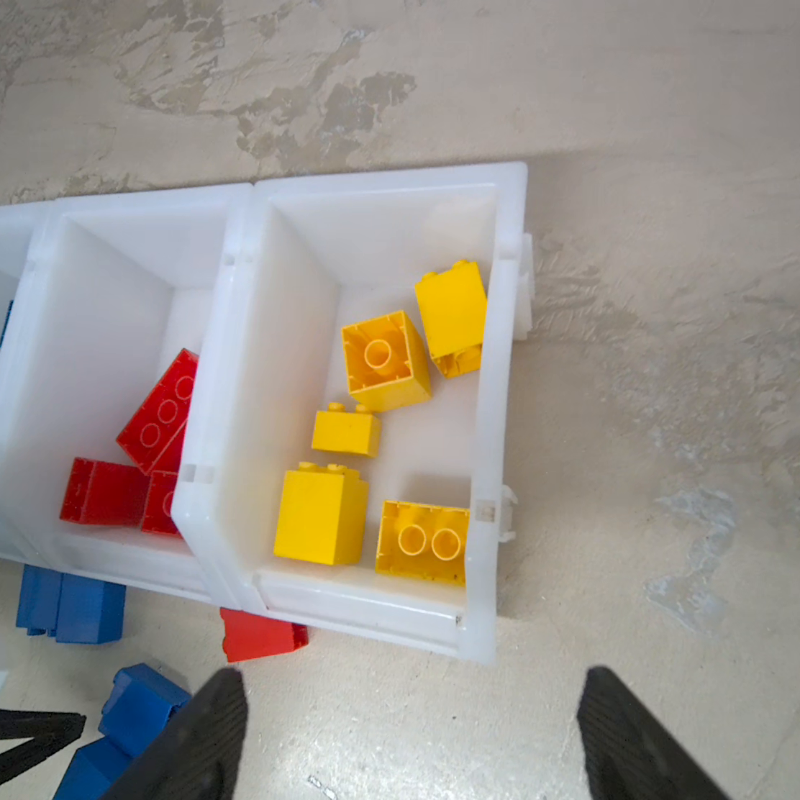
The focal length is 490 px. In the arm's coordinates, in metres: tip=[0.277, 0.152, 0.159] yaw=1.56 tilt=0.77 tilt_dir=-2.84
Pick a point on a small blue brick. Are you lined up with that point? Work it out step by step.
Small blue brick: pixel (97, 762)
Where the gripper would land if it went straight down: (483, 632)
Gap right in the image ≈ -0.201 m
Gap up in the image ≈ -0.066 m
Image right, in the arm's axes = (cos(yaw), sin(yaw)) = (cos(1.56), sin(1.56)) = (0.011, 1.000)
Image up, in the arm's axes = (-sin(yaw), cos(yaw)) = (-1.000, 0.011)
Move = gap right × image right + gap up × image up = -0.201 × (0.011, 1.000) + (-0.066) × (-1.000, 0.011) = (0.064, -0.202) m
New position = tip + move = (0.277, 0.152) + (0.064, -0.202) = (0.341, -0.050) m
Length of the move = √(0.064² + (-0.202)²) = 0.212 m
Lined up (within 0.02 m)? 0.212 ≥ 0.02, so no
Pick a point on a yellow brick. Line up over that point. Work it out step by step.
Yellow brick: pixel (322, 514)
Where the gripper would land if it went straight down: (483, 632)
Gap right in the image ≈ -0.074 m
Gap up in the image ≈ 0.045 m
Image right, in the arm's axes = (cos(yaw), sin(yaw)) = (cos(1.56), sin(1.56)) = (0.011, 1.000)
Image up, in the arm's axes = (-sin(yaw), cos(yaw)) = (-1.000, 0.011)
Move = gap right × image right + gap up × image up = -0.074 × (0.011, 1.000) + 0.045 × (-1.000, 0.011) = (-0.046, -0.074) m
New position = tip + move = (0.277, 0.152) + (-0.046, -0.074) = (0.231, 0.078) m
Length of the move = √((-0.046)² + (-0.074)²) = 0.087 m
Lined up to begin with (within 0.02 m)? 0.087 ≥ 0.02, so no
